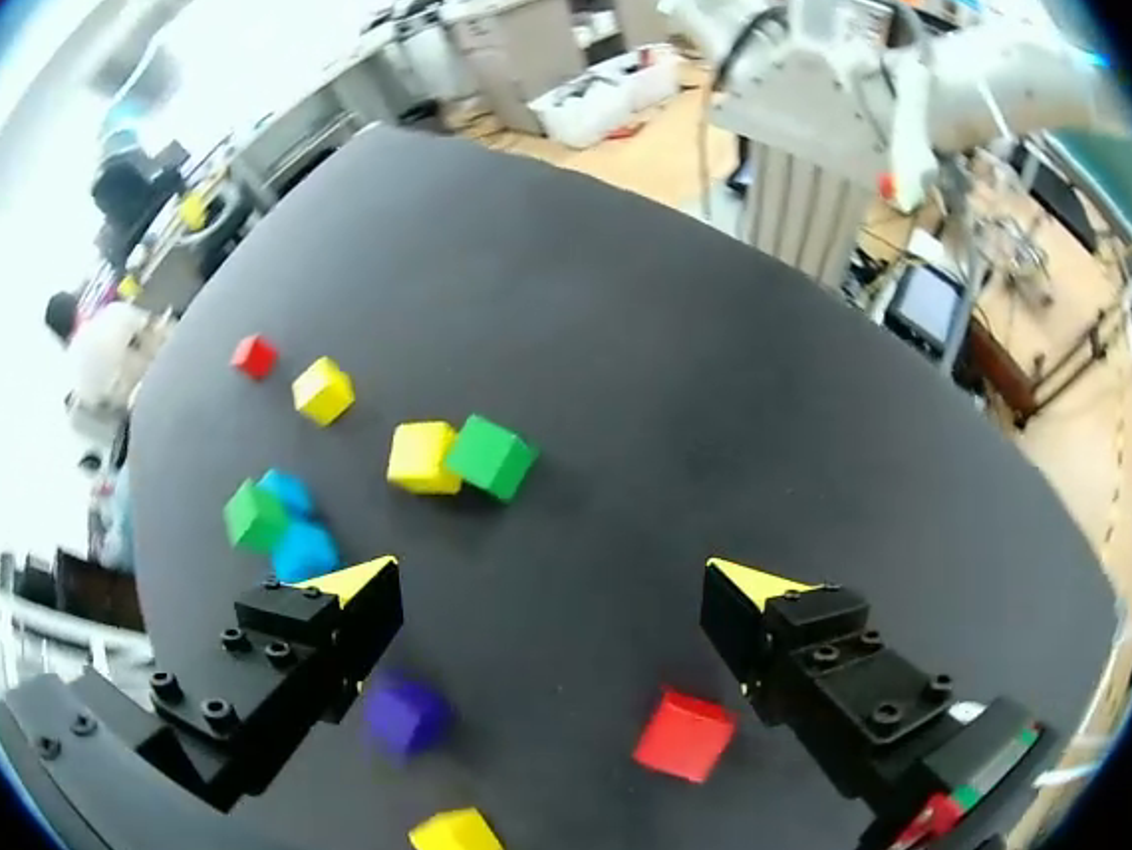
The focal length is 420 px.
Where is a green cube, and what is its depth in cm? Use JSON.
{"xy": [487, 457], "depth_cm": 20.0}
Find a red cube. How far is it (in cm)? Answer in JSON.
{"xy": [686, 735], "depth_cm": 12.2}
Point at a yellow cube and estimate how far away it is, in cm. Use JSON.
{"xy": [324, 388], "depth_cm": 25.9}
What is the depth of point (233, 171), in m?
1.543
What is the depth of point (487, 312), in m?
0.282
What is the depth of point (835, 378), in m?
0.194
